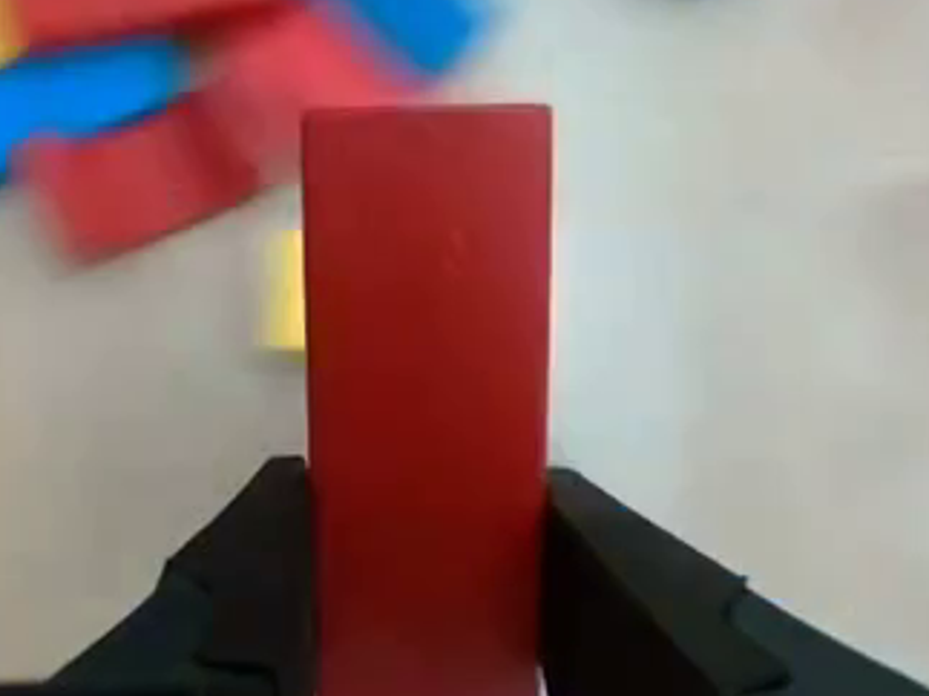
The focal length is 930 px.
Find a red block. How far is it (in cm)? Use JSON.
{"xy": [424, 179], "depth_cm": 8.7}
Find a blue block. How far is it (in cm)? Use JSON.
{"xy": [73, 93], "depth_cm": 23.9}
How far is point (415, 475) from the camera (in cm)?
9.2
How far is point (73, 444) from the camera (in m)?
0.25
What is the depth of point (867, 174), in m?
0.26
